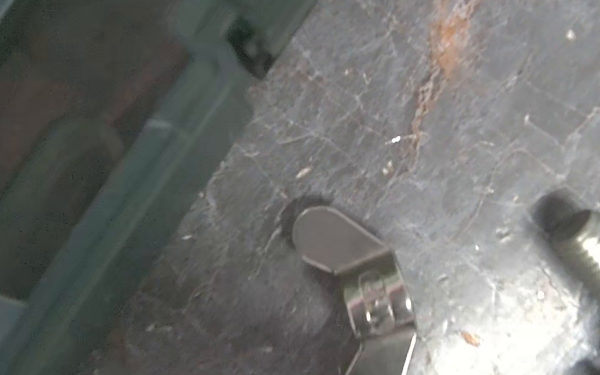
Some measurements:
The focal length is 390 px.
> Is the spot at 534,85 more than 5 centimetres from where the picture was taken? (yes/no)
yes
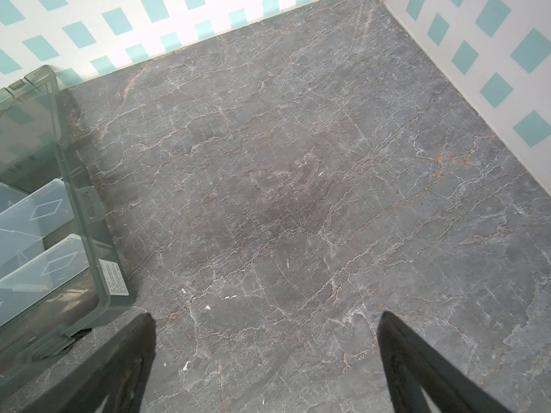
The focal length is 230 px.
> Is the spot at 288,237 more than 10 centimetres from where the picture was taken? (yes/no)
yes
